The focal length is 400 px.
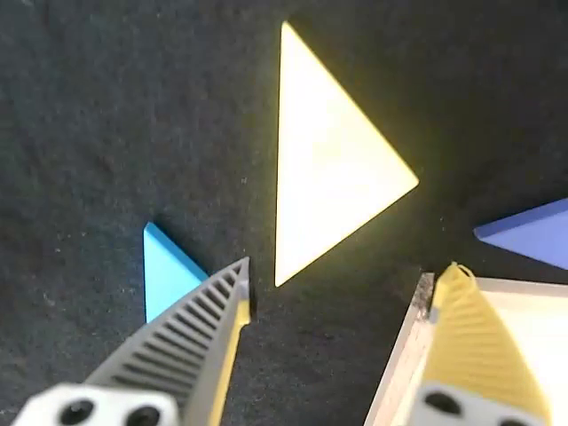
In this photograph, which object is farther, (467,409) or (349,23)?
(349,23)

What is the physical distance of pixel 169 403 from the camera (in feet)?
0.23

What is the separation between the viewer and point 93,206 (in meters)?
0.14

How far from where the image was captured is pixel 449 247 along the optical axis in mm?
153

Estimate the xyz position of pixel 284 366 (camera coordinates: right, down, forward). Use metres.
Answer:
(0.005, 0.073, 0.187)

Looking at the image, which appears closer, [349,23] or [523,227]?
[349,23]

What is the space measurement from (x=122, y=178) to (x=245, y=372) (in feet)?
0.36

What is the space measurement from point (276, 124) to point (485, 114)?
0.07 metres

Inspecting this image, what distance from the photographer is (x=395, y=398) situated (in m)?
0.19

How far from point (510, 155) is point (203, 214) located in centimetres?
10.4

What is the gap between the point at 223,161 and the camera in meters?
0.14

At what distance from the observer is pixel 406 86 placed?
0.12 metres

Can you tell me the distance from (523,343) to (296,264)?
0.356 ft

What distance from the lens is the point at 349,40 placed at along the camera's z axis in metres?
0.12

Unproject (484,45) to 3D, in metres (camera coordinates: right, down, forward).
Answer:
(0.059, -0.045, 0.113)

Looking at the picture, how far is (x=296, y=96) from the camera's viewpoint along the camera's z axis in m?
0.12

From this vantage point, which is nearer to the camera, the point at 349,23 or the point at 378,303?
the point at 349,23

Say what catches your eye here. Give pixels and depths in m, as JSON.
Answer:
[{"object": "large yellow triangle", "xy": [328, 169], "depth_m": 0.134}, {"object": "dark blue triangle", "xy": [532, 234], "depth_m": 0.142}, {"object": "small light blue triangle", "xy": [169, 276], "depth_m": 0.152}]
